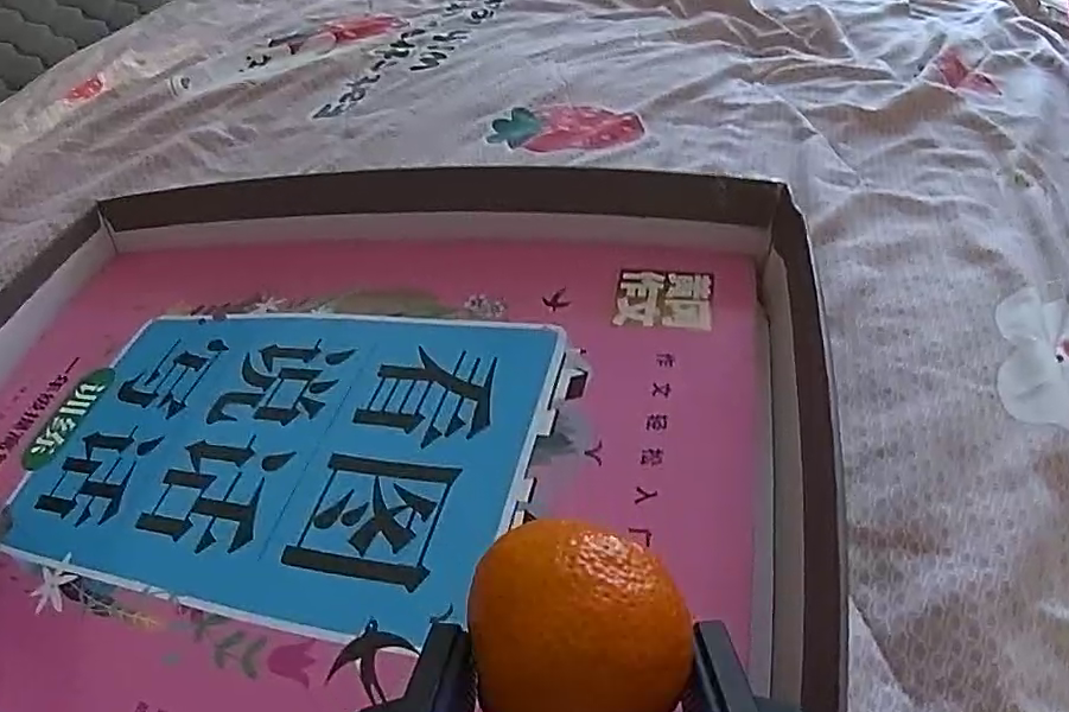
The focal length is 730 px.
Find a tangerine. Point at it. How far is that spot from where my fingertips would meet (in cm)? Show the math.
Where the fingertips would meet: pixel (587, 658), depth ≈ 12.9 cm
Tangerine: pixel (578, 620), depth ≈ 10.1 cm
Ahead = object depth - fingertip depth = 10.1 - 12.9 = -2.8 cm
Right of the fingertips ≈ -0.2 cm
Down from the fingertips ≈ -1.4 cm
Total distance = √(ahead² + right² + down²) = √((-2.8)² + (-0.2)² + (-1.4)²) = 3.1 cm
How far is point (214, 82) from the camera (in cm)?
41.9
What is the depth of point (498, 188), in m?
0.25
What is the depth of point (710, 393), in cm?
19.9
